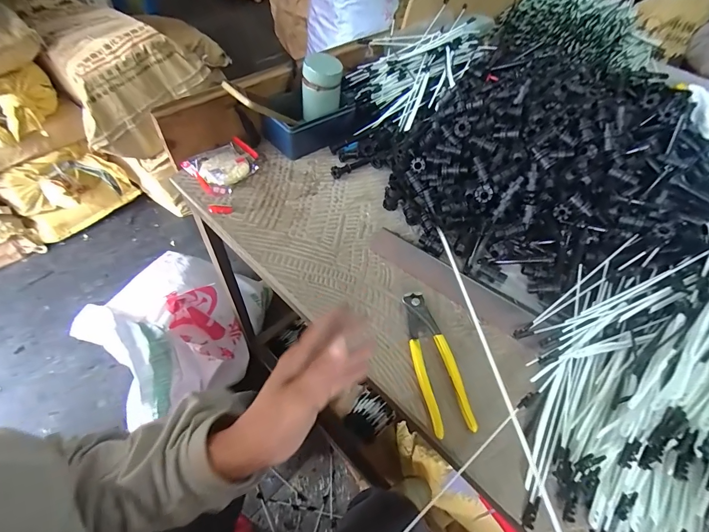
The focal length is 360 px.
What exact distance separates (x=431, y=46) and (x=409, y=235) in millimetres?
389

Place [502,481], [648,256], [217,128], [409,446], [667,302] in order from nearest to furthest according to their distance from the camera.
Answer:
[502,481] → [667,302] → [648,256] → [217,128] → [409,446]

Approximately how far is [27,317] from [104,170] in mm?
656

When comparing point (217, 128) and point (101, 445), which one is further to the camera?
point (217, 128)

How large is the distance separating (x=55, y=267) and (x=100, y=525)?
166.9 cm

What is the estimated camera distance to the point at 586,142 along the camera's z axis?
1.631 ft

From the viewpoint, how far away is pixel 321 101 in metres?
0.62

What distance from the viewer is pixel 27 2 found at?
5.297 feet

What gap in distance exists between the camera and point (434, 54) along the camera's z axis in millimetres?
663

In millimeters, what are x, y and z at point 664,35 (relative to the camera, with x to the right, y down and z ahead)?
(1474, -1095, 1695)

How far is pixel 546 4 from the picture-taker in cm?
93.3

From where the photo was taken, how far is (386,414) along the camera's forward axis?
95.3 centimetres

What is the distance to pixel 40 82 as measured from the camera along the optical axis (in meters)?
1.34

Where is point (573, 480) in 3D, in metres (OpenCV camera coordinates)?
(0.203, 0.198, 0.329)

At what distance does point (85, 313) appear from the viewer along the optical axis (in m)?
0.95

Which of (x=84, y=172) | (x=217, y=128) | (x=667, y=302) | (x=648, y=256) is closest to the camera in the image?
(x=667, y=302)

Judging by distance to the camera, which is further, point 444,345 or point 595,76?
point 595,76

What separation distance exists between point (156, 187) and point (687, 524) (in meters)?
1.80

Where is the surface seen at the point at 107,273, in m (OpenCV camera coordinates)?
(-1.012, 0.031, 1.459)

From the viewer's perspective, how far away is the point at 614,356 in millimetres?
389

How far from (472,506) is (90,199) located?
1876 mm

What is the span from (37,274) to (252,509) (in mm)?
1329
